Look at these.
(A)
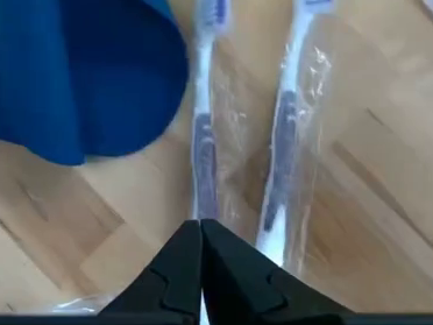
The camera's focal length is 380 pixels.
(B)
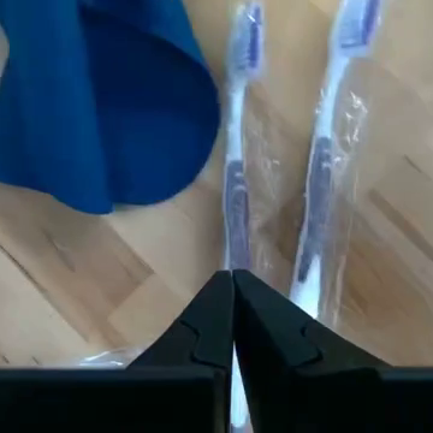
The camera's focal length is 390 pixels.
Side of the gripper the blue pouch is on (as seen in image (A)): left
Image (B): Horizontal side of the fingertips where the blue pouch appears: left
